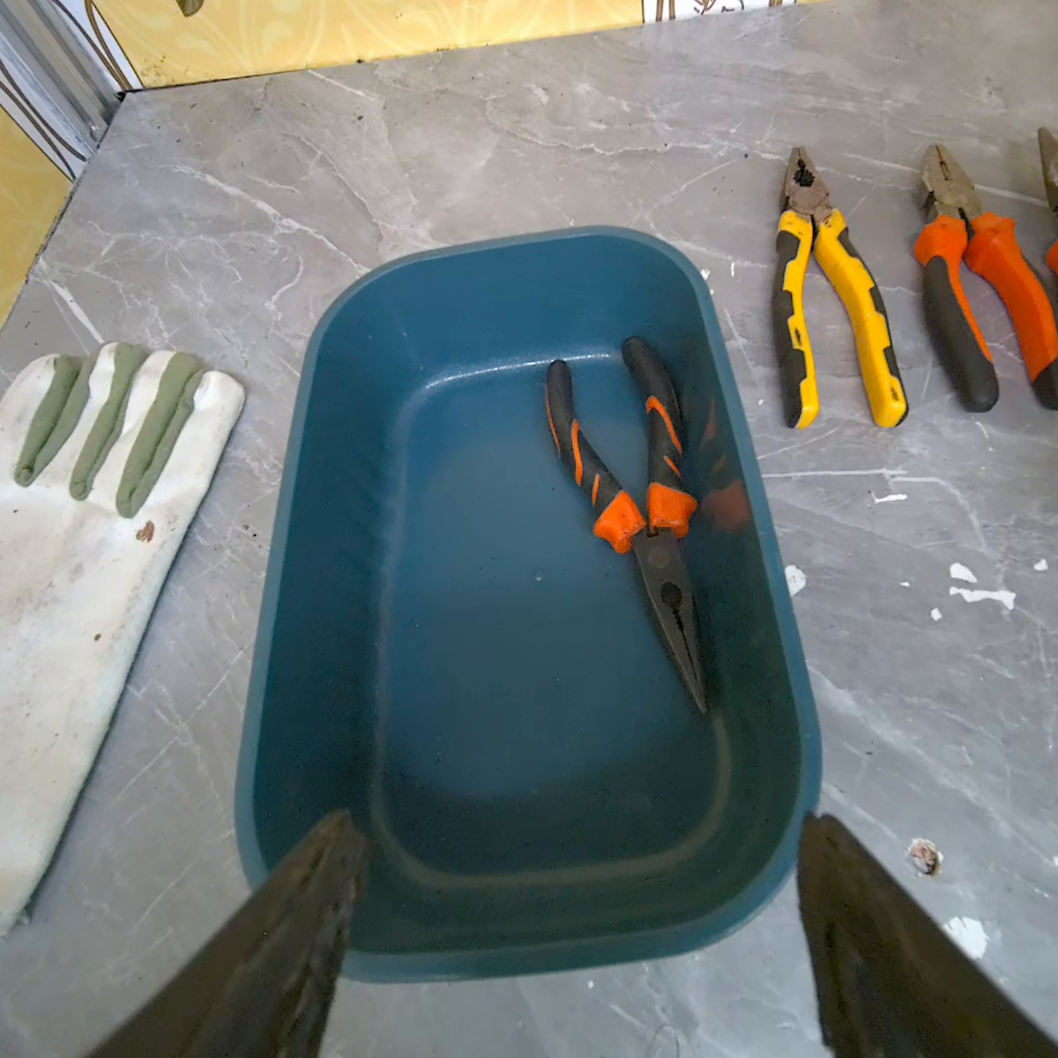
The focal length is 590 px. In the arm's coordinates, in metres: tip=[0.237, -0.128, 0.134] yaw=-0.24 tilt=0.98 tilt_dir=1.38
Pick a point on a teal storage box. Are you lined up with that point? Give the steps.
Teal storage box: pixel (577, 821)
Where the gripper would land, going straight down: (597, 853)
Gap right in the picture ≈ -0.007 m
Gap up in the picture ≈ 0.009 m
Picture right, in the arm's axes = (cos(yaw), sin(yaw)) = (cos(-0.24), sin(-0.24)) = (0.971, -0.238)
Picture up, in the arm's axes = (-sin(yaw), cos(yaw)) = (0.238, 0.971)
Move = gap right × picture right + gap up × picture up = -0.007 × (0.971, -0.238) + 0.009 × (0.238, 0.971) = (-0.005, 0.010) m
Target = tip + move = (0.237, -0.128) + (-0.005, 0.010) = (0.232, -0.118) m
Distance to move = √((-0.005)² + 0.010²) = 0.011 m
Lined up (within 0.02 m)? 0.011 < 0.02, so yes
